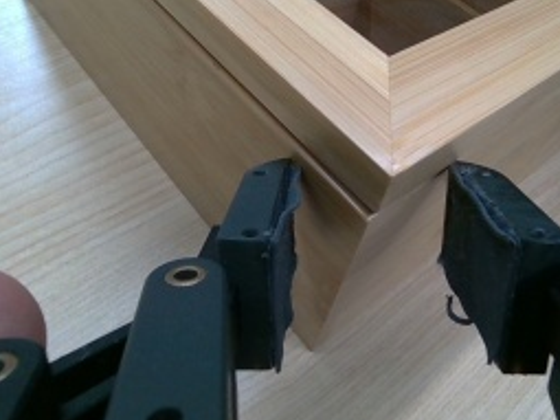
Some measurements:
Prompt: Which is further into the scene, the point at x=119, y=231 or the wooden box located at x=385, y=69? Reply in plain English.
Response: It would be the point at x=119, y=231.

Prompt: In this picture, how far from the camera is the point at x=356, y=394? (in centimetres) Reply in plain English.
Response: Approximately 14.6cm.

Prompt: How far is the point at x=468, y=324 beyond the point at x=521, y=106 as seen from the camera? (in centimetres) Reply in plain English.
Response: It's 6.4cm farther away.

